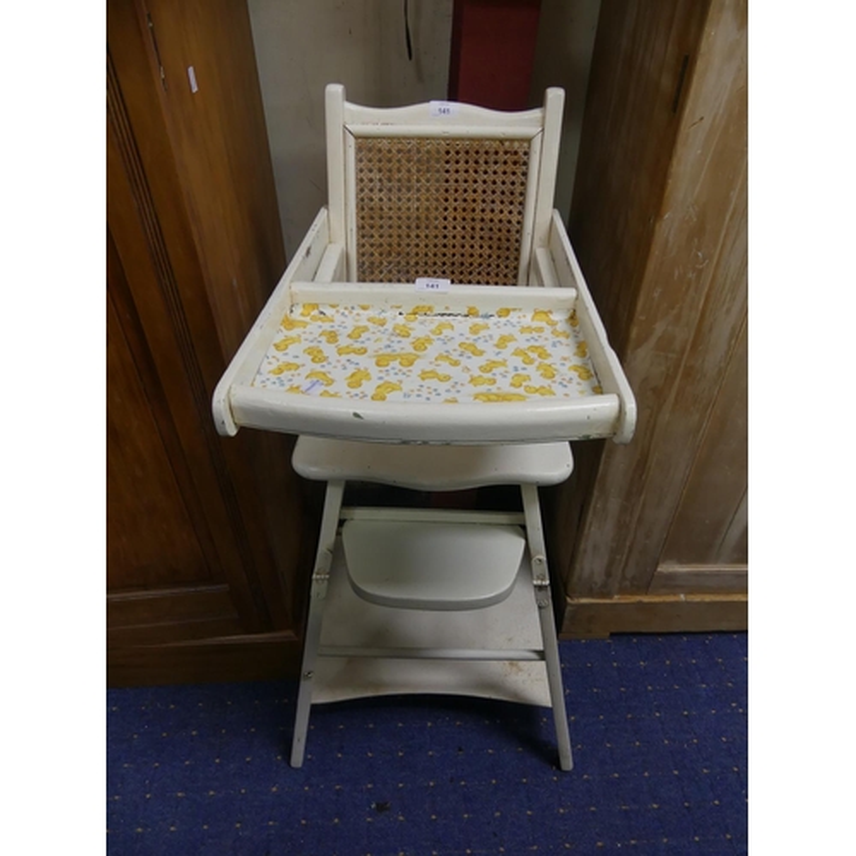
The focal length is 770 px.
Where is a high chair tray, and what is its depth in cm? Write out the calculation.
Location: (427, 358)
Edges: (235, 358), (618, 365)
Span in pixels = sqrt((618 - 235)^2 + (365 - 358)^2) = 383 px
Real span: about 41.2 cm
Depth = focal length * real span / span in pixels = 770 * 41.2 / 383 = 82.8 cm
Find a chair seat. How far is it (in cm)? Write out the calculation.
Location: (432, 464)
Edges: (291, 461), (572, 468)
Span in pixels = sqrt((572 - 291)^2 + (468 - 461)^2) = 281 px
Real span: about 35.3 cm
Depth = focal length * real span / span in pixels = 770 * 35.3 / 281 = 96.7 cm
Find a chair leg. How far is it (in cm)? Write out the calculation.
Location: (315, 618)
Edges: (295, 766), (336, 481)
Span in pixels = sqrt((336 - 295)^2 + (766 - 481)^2) = 288 px
Real span: about 38.9 cm
Depth = focal length * real span / span in pixels = 770 * 38.9 / 288 = 104.0 cm
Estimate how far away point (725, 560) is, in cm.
133.4
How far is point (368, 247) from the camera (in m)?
1.09
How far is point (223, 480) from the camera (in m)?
1.10
